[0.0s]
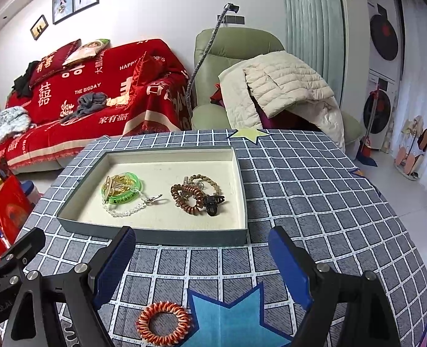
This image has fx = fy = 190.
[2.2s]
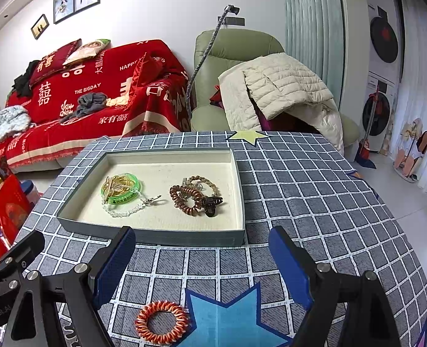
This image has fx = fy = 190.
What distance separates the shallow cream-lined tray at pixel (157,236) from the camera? 224 millimetres
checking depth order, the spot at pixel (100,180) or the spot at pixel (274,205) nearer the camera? The spot at pixel (274,205)
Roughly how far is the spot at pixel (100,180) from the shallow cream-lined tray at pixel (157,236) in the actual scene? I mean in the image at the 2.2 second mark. 220 millimetres
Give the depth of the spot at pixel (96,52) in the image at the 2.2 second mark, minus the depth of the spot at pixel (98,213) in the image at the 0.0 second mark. 943 millimetres
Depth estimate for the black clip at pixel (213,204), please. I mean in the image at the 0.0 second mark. 273 millimetres
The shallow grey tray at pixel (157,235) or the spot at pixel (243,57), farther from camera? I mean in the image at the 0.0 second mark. The spot at pixel (243,57)
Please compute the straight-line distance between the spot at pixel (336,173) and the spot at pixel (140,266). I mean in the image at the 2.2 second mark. 427 millimetres
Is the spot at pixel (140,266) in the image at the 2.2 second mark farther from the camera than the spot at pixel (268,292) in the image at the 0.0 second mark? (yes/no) Yes
